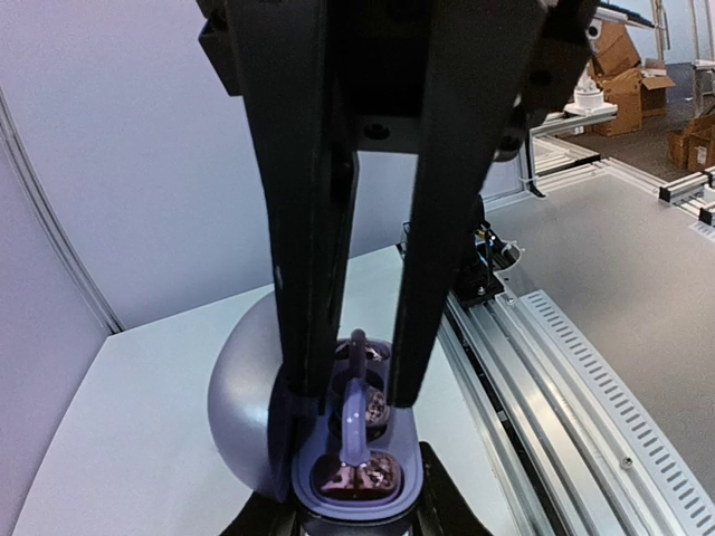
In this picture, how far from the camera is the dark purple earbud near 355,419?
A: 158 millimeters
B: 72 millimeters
B
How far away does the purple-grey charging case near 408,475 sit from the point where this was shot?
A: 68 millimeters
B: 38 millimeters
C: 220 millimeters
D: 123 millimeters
A
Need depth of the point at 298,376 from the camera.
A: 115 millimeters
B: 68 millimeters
B
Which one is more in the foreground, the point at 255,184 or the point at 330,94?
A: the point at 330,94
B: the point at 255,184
A
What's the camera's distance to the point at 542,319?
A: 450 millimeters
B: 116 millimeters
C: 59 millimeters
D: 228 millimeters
A
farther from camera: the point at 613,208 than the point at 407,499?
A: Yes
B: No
A
